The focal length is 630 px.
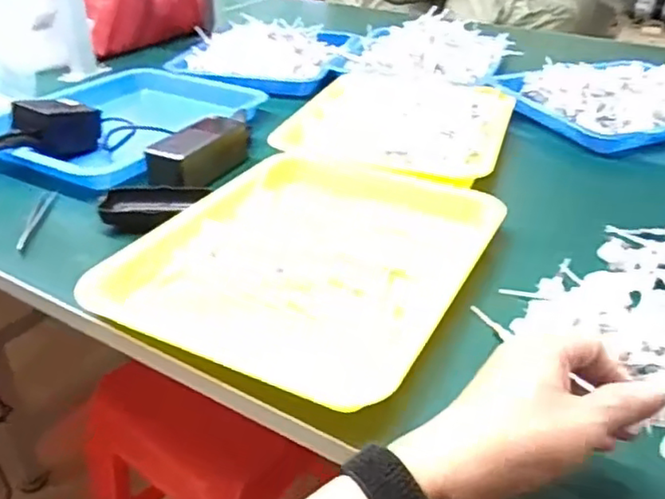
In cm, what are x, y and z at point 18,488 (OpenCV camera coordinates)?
(-61.0, 46.4, 121.7)

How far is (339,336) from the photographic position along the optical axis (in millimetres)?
460

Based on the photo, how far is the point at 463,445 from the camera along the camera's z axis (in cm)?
28.0

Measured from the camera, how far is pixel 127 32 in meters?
1.132

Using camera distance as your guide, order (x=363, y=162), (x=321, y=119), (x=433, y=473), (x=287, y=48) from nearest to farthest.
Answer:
(x=433, y=473), (x=363, y=162), (x=321, y=119), (x=287, y=48)

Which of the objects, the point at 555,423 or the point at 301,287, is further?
the point at 301,287

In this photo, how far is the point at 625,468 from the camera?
38.6cm

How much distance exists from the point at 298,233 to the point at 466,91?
1.410 ft

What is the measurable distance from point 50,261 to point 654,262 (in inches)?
21.58

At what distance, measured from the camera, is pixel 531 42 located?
3.687 feet

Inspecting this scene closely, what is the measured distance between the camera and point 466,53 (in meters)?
1.023

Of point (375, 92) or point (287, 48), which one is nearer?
point (375, 92)

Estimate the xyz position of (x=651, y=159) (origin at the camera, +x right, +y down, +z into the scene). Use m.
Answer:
(0.386, -0.108, 0.756)

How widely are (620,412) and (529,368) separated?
48mm

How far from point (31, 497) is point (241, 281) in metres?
0.964

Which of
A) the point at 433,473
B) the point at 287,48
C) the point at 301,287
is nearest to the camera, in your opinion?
the point at 433,473

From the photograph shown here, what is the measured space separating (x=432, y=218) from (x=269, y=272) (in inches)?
6.53

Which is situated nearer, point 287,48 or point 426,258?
point 426,258

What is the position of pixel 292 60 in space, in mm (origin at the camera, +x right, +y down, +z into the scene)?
(-65, -304, 1008)

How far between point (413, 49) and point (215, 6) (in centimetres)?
45.2

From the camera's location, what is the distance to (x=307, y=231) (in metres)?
0.586

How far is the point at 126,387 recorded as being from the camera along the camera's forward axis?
76.8 cm

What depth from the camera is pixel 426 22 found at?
3.480 feet
